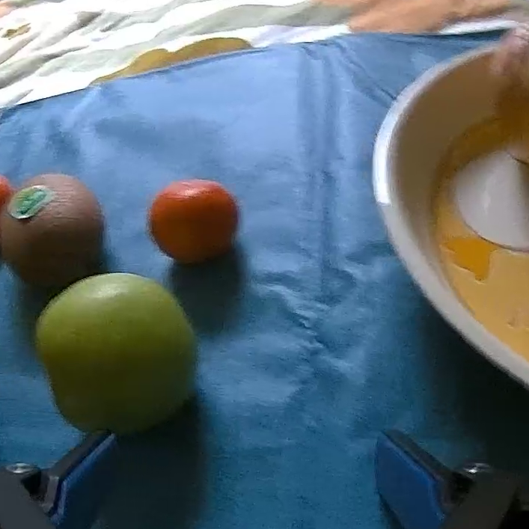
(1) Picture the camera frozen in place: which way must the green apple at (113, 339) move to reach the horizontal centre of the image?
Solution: right
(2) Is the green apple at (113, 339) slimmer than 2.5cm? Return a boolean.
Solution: False
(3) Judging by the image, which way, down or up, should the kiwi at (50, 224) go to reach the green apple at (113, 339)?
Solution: down
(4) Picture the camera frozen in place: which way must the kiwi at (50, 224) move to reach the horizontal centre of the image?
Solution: right
